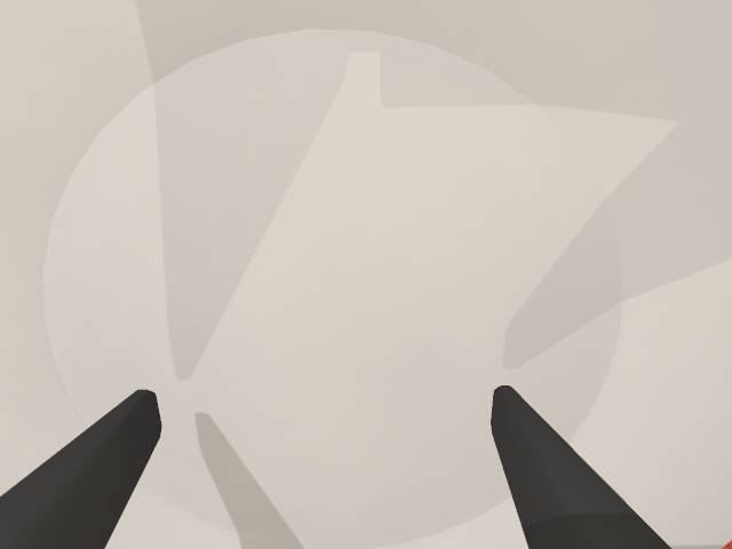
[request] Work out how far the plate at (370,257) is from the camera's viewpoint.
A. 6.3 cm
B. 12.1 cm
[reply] B
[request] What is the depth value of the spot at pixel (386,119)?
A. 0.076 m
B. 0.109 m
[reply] B
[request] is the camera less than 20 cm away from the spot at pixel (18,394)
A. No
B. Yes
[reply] B
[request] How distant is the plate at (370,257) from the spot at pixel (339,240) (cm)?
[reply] 0.8 cm
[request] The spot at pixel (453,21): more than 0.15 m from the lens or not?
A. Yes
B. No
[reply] B
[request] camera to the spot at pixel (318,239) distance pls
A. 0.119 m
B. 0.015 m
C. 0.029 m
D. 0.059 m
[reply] A
